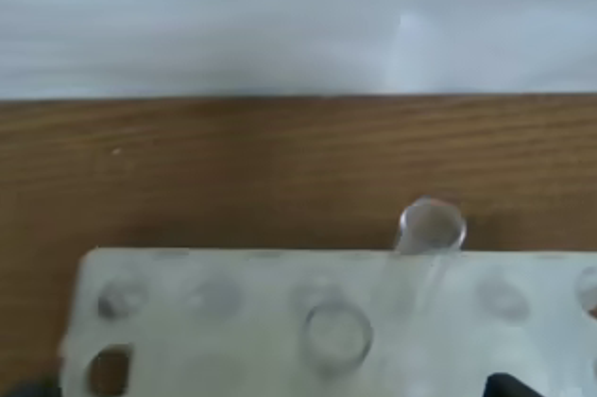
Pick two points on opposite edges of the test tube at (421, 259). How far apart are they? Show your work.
Physical size ~ 1.7 cm
Endpoints: (393, 250), (445, 267)
Size in the image = sqrt((445 - 393)**2 + (267 - 250)**2) = 55 px
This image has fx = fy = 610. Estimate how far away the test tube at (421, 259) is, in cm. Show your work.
Distance = focal length * physical size / size in the image = 610 * 1.7 / 55 = 18.9 cm
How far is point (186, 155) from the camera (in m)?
0.33
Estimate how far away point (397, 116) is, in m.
0.35
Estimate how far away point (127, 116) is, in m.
0.35
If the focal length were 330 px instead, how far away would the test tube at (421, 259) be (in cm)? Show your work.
Distance = focal length * physical size / size in the image = 330 * 1.7 / 55 = 10.2 cm
